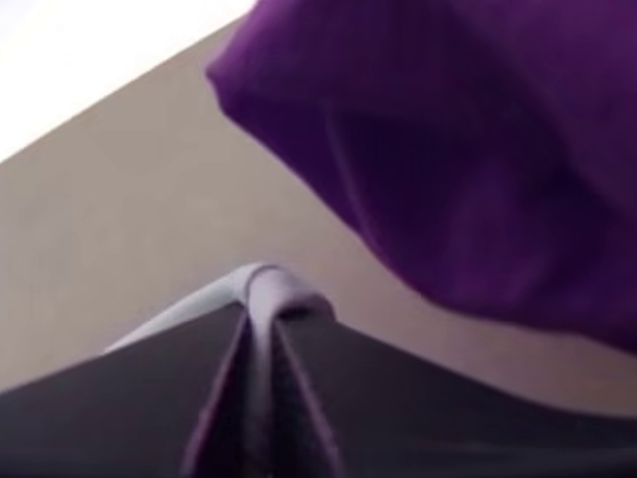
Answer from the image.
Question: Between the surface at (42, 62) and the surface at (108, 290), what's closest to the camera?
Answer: surface at (108, 290)

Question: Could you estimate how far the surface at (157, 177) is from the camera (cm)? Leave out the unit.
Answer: 27

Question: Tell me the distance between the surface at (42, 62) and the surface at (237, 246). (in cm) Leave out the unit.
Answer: 20

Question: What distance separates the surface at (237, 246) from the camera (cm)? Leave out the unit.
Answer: 24

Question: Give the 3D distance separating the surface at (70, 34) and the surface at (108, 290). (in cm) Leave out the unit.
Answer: 16

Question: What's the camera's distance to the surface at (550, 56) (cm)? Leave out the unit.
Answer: 7

